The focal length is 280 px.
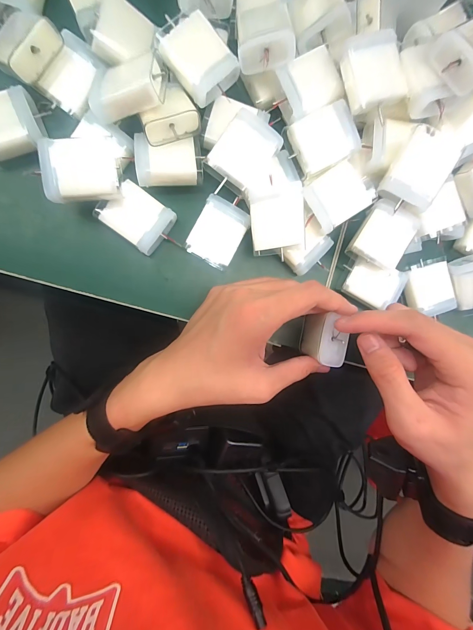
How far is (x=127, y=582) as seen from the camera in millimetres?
212

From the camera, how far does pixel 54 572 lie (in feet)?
0.69

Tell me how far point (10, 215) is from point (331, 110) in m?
0.27

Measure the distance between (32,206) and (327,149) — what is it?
0.24 metres

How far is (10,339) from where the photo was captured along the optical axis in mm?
1085

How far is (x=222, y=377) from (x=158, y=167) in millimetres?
166

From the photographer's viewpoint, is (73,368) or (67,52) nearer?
(67,52)

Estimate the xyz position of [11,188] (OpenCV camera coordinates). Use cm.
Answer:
(-18.1, -10.2, 22.9)

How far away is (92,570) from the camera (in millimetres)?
215

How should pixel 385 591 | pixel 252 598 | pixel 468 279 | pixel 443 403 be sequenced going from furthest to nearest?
pixel 385 591 → pixel 468 279 → pixel 252 598 → pixel 443 403

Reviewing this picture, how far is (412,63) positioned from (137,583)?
0.43 meters

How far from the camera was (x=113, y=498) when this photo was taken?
0.944ft

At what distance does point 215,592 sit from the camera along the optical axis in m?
0.24

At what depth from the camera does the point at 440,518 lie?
0.23 metres

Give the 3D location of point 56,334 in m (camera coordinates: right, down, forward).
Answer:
(-0.239, 0.026, 0.379)

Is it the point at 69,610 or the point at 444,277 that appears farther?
the point at 444,277

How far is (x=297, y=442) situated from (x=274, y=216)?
322mm

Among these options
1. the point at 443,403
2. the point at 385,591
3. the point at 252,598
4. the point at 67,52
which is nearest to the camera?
the point at 443,403

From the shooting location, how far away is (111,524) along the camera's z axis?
24.9 centimetres

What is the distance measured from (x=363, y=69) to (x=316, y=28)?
0.06 metres

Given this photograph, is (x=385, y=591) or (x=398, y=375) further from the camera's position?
(x=385, y=591)

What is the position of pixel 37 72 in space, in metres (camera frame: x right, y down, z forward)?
(-0.141, -0.172, 0.202)

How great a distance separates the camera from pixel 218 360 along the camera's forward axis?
0.651 feet
